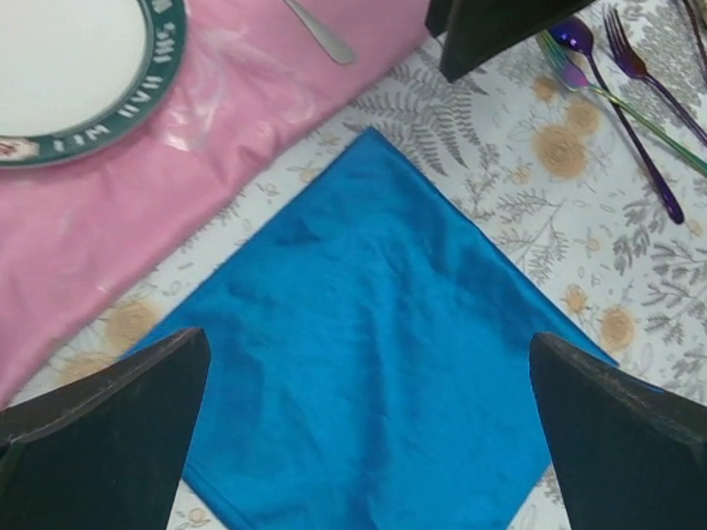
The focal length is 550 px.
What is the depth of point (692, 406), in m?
0.092
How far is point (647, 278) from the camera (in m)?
0.422
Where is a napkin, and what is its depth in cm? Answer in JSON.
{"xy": [37, 247], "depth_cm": 31.7}
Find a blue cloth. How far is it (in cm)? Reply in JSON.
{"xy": [369, 448], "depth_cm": 33.8}
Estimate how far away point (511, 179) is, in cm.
41.3
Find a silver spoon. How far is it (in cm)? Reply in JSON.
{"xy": [341, 52], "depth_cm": 39.8}
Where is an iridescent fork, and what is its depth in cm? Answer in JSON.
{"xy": [569, 74], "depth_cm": 45.0}
